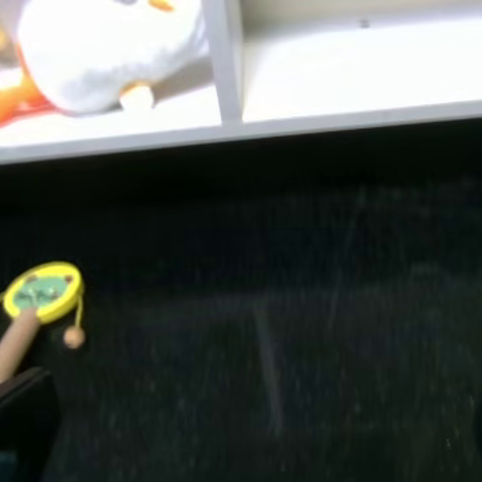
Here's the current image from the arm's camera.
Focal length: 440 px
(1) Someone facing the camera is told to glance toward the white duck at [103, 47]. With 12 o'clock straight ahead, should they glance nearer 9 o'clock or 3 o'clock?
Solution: 3 o'clock
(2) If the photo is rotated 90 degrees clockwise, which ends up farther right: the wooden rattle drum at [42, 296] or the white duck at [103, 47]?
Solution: the white duck
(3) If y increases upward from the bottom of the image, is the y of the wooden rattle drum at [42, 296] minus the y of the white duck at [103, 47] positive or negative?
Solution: negative
